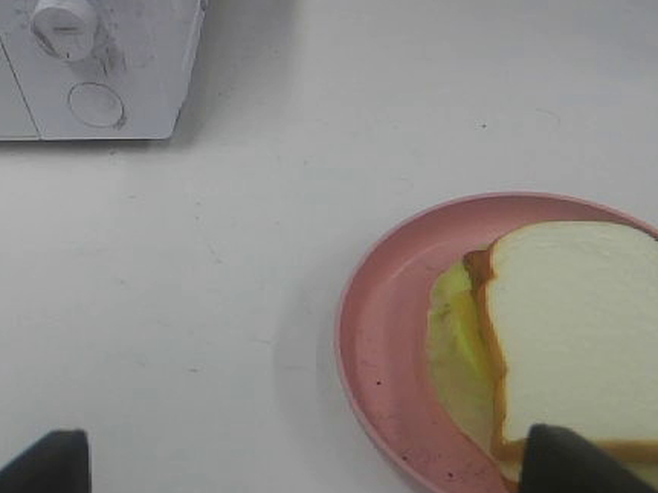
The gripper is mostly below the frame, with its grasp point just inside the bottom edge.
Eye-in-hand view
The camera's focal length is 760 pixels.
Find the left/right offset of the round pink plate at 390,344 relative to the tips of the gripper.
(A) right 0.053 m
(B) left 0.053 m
(A)
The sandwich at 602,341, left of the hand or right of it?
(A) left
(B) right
(B)
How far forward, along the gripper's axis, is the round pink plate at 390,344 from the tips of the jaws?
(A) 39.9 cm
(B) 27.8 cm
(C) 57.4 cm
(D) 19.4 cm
(B)
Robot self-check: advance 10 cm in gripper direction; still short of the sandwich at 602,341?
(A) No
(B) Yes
(B)
